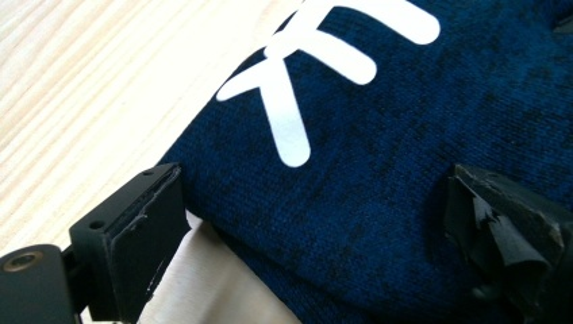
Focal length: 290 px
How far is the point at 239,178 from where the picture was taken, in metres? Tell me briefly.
Measured from the camera, the point at 239,178 is 0.094 m away.
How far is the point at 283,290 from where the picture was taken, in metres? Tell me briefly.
Measured from the camera, the point at 283,290 is 0.092 m away.
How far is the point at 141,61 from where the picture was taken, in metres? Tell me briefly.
Measured from the camera, the point at 141,61 is 0.138 m away.
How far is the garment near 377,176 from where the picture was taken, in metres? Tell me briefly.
Measured from the camera, the garment near 377,176 is 0.095 m away.
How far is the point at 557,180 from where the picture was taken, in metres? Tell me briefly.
Measured from the camera, the point at 557,180 is 0.087 m away.
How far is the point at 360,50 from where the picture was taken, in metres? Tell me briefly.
Measured from the camera, the point at 360,50 is 0.106 m away.
